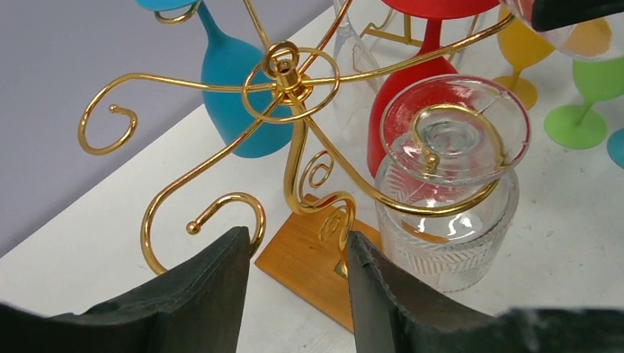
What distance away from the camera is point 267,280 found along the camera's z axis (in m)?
0.497

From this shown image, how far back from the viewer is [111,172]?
0.655 meters

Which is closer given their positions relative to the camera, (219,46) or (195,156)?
(219,46)

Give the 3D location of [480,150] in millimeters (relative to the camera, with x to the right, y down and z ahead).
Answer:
(65, -10, 149)

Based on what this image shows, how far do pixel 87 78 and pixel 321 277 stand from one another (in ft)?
1.380

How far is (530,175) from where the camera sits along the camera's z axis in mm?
503

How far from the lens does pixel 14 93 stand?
492 millimetres

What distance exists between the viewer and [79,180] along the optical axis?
625 millimetres

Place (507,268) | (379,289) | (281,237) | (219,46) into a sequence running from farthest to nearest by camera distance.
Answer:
(281,237)
(507,268)
(219,46)
(379,289)

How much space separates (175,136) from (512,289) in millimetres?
550

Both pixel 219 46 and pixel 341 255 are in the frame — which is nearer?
pixel 219 46

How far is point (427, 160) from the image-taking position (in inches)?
5.82

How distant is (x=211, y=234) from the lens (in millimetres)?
550

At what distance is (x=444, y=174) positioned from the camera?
0.147 meters

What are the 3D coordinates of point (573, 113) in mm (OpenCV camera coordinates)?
(360, -86, 535)

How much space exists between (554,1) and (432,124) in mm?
57

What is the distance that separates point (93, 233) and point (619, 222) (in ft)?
2.338

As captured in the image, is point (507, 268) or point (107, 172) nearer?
point (507, 268)

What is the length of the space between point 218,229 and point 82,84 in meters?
0.277

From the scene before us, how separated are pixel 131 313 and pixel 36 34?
1.776 ft

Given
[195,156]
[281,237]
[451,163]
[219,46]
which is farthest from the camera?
[195,156]

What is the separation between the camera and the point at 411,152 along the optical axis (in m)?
0.155

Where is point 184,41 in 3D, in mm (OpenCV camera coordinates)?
(-198, -209, 611)
